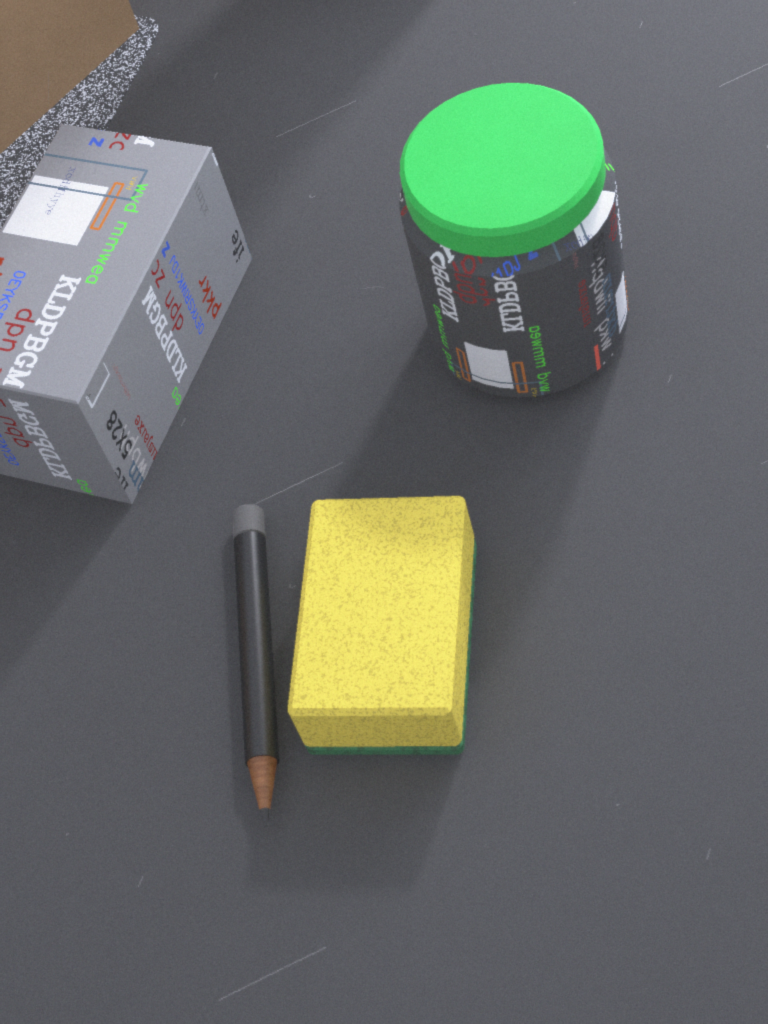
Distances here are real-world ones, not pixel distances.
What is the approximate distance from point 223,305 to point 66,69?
0.17 metres

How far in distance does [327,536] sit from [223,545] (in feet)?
0.21

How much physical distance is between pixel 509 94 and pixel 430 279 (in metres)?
0.07

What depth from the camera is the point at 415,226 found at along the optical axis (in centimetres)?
66.3

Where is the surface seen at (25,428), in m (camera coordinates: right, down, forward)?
(-0.137, -0.032, 0.697)

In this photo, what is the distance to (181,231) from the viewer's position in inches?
28.08

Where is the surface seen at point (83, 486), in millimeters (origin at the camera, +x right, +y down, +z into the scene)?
(-119, -10, 724)

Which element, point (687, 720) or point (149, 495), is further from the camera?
point (149, 495)

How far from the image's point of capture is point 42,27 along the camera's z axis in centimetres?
82.2

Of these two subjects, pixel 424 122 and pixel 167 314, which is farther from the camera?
pixel 167 314

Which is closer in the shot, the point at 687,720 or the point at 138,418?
the point at 687,720

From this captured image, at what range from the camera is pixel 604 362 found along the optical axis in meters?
0.71

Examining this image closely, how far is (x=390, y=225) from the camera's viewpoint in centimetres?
77.6

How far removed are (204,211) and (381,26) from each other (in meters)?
0.17

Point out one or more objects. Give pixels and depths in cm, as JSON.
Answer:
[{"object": "marker", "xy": [256, 653], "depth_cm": 66.2}, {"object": "box", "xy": [109, 304], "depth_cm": 68.7}]

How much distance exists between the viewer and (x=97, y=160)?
72.9 centimetres

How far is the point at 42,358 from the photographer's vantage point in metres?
0.68

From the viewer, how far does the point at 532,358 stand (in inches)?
27.10
